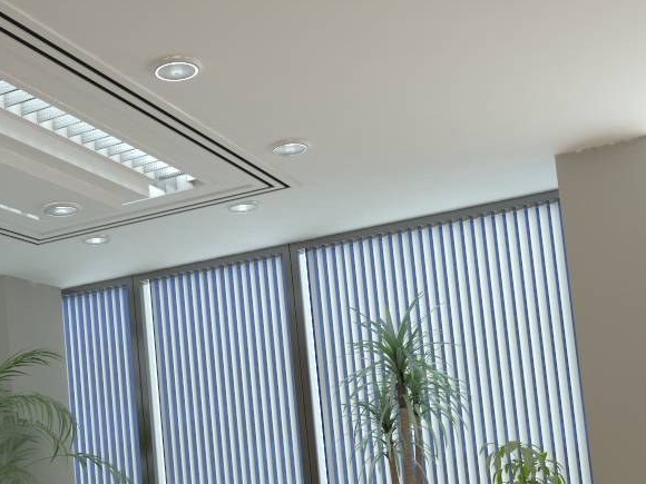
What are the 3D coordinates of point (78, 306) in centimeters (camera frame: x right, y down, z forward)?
(-226, 59, 901)

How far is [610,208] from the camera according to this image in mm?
6461

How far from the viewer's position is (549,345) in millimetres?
7349

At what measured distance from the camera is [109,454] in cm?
856

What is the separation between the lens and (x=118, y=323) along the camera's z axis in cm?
882

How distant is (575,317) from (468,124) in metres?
1.48

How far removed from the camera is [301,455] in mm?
7941

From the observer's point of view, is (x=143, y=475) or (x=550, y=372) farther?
(x=143, y=475)

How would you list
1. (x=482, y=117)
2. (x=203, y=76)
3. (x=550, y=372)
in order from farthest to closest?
1. (x=550, y=372)
2. (x=482, y=117)
3. (x=203, y=76)

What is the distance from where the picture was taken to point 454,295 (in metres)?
7.68

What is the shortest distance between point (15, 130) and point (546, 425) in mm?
4344

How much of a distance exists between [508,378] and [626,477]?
147 centimetres

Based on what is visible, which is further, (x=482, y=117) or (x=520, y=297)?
(x=520, y=297)

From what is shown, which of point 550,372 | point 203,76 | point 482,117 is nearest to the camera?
point 203,76

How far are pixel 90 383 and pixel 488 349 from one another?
3597mm

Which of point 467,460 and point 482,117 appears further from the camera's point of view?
point 467,460

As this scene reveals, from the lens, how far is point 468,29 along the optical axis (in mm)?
4681

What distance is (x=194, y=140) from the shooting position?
560 centimetres

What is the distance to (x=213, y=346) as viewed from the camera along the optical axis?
8.42 meters

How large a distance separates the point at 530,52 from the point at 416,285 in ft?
10.2

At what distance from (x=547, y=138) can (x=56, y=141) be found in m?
2.96

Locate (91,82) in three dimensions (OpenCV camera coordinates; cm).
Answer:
(-109, -74, 471)

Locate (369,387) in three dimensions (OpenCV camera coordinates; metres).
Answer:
(0.37, 1.16, 7.81)
